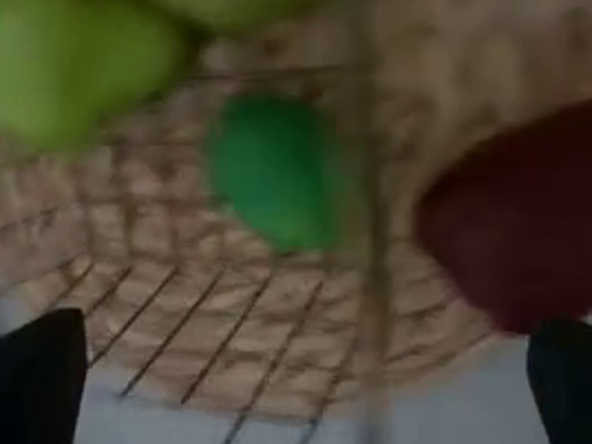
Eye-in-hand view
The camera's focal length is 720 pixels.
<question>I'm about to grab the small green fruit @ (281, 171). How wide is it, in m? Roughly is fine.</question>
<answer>0.05m</answer>
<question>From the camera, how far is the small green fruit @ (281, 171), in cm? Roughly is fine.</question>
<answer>26cm</answer>
